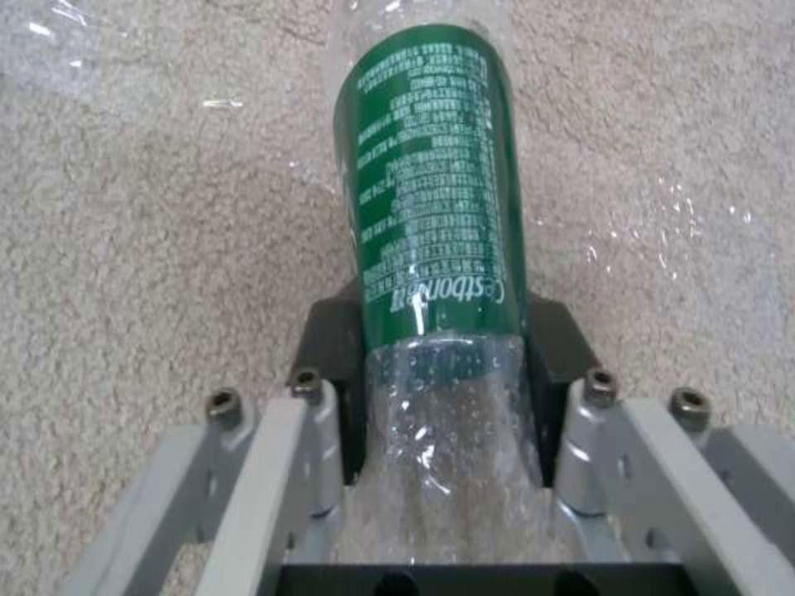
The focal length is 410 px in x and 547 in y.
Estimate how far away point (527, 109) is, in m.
0.17
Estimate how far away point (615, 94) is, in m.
0.18
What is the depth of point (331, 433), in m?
0.09
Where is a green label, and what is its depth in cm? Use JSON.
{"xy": [423, 122], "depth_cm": 10.3}
